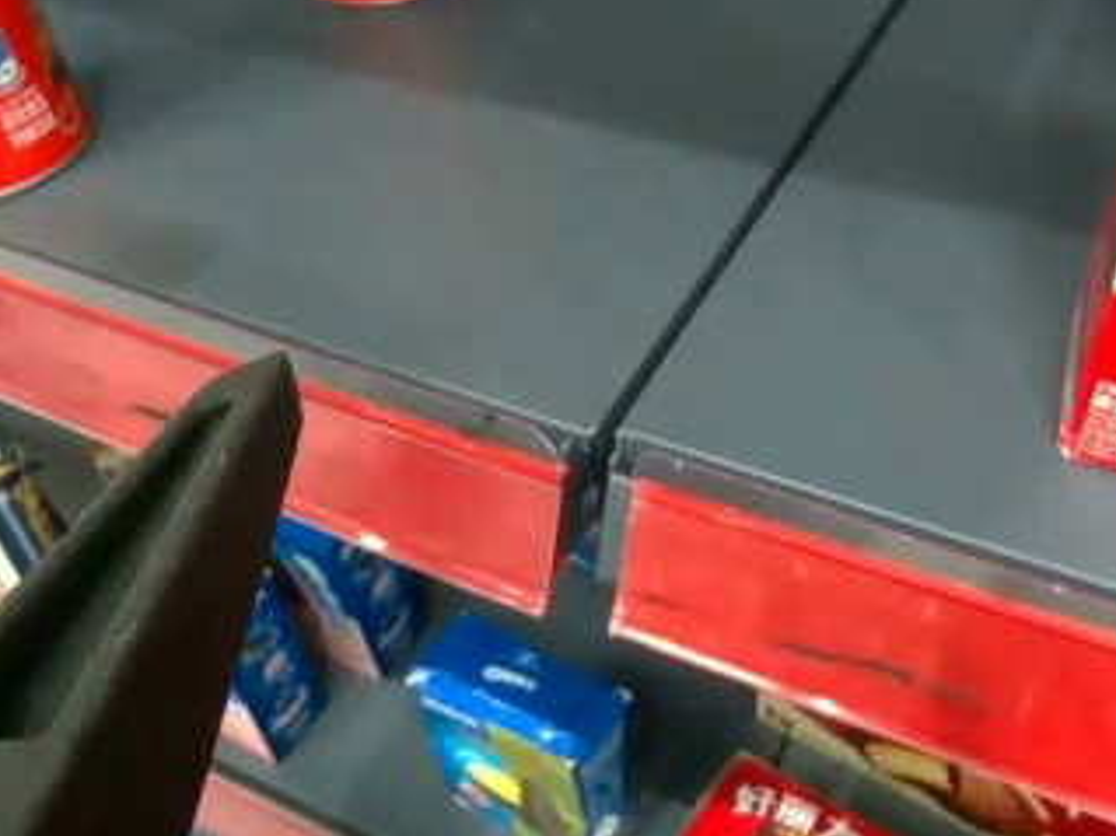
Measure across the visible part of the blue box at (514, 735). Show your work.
Actual size ≈ 13.2 cm
Opposite edges: (409, 679), (628, 795)
Apparent size = √((628 - 409)² + (795 - 679)²) = 248 px
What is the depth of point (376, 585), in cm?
66.5
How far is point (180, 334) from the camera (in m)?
0.320
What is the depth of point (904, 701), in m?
0.263
